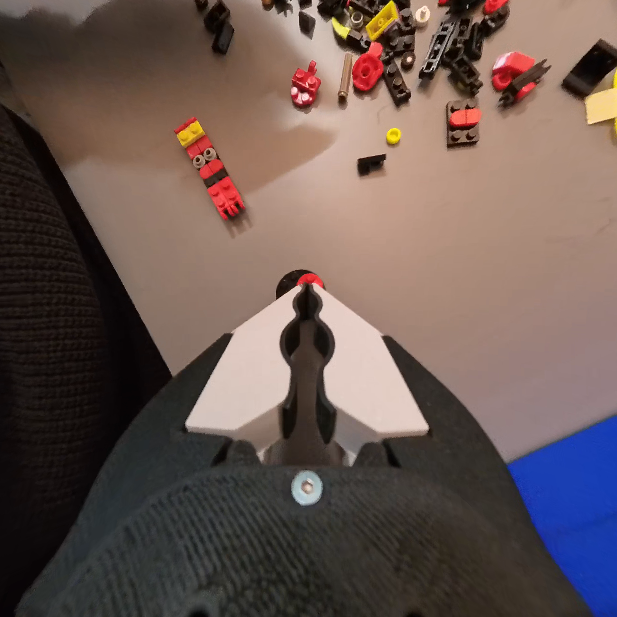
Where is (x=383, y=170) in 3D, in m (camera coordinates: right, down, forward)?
(0.046, -0.084, 0.157)

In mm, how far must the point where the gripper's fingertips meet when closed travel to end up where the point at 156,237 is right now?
112

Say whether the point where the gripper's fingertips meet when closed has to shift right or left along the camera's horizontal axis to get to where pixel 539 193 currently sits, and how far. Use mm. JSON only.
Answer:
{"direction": "right", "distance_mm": 131}

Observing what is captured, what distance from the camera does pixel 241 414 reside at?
6.7 centimetres

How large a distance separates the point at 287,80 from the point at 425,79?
83 millimetres

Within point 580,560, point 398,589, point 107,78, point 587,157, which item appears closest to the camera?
point 398,589

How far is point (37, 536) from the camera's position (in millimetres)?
135

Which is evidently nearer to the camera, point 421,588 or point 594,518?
point 421,588

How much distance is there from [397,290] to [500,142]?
10.1cm

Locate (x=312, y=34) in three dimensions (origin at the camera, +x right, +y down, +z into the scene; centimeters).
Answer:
(0.3, -16.9, 16.0)

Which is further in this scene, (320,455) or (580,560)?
(320,455)

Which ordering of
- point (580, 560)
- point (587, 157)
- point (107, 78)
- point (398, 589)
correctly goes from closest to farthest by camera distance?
1. point (398, 589)
2. point (580, 560)
3. point (587, 157)
4. point (107, 78)

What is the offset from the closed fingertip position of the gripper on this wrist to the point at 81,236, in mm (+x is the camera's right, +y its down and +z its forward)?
(-159, -36, 28)

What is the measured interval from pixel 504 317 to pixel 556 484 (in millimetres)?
83

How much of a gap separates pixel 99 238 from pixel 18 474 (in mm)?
141

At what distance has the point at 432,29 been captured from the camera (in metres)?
0.15

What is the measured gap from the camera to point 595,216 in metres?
0.14

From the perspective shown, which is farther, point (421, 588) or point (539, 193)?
point (539, 193)

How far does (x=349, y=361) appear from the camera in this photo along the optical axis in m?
0.08

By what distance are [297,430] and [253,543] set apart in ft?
0.43

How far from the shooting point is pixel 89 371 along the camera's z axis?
148 millimetres

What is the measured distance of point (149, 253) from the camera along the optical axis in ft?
0.58

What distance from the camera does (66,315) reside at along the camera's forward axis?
14.4 centimetres

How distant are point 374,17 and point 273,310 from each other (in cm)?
17.8

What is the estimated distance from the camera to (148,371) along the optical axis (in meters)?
0.18

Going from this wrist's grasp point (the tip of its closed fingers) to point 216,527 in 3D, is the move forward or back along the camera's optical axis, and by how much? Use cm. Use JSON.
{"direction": "back", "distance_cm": 10.8}

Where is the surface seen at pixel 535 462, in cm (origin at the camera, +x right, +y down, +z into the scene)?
(12.3, 8.4, 14.0)
